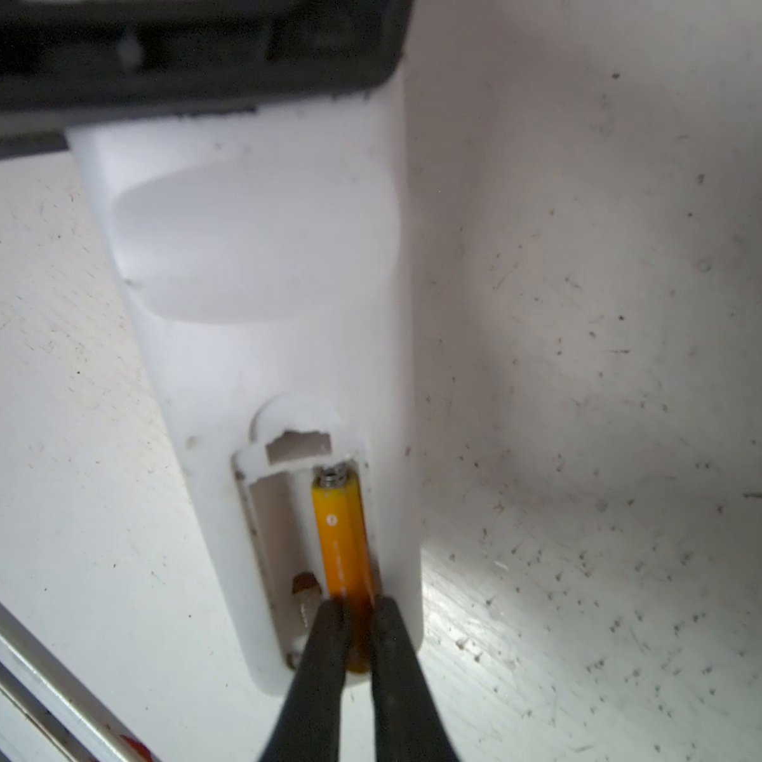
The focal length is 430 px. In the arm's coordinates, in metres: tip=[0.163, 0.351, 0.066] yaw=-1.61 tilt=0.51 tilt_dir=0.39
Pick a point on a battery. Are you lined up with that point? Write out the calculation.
Battery: at (341, 535)
Going straight down, the gripper lands at: (390, 526)
Error right in the picture ≈ -0.001 m
Error up in the picture ≈ 0.020 m (as if seen from straight overhead; perspective puts the point's pixel below the landing spot)
Picture right, in the arm's axes = (cos(yaw), sin(yaw)) = (cos(-1.61), sin(-1.61)) = (-0.039, -0.999)
Picture up, in the arm's axes = (-sin(yaw), cos(yaw)) = (0.999, -0.039)
Move = error right × picture right + error up × picture up = -0.001 × (-0.039, -0.999) + 0.020 × (0.999, -0.039) = (0.020, 0.000) m
New position = tip + move = (0.163, 0.351) + (0.020, 0.000) = (0.183, 0.351) m
Distance to move = √(0.020² + 0.000²) = 0.02000 m
Lined up (within 0.02 m)? 0.02000 ≥ 0.02, so no
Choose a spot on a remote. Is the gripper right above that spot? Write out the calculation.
Remote: at (253, 263)
Going straight down, the gripper lands at: (390, 526)
Error right in the picture ≈ -0.010 m
Error up in the picture ≈ 0.067 m
Picture right, in the arm's axes = (cos(yaw), sin(yaw)) = (cos(-1.61), sin(-1.61)) = (-0.039, -0.999)
Picture up, in the arm's axes = (-sin(yaw), cos(yaw)) = (0.999, -0.039)
Move = error right × picture right + error up × picture up = -0.010 × (-0.039, -0.999) + 0.067 × (0.999, -0.039) = (0.067, 0.007) m
New position = tip + move = (0.163, 0.351) + (0.067, 0.007) = (0.230, 0.358) m
Distance to move = √(0.067² + 0.007²) = 0.067 m
Lined up (within 0.02 m)? 0.067 ≥ 0.02, so no
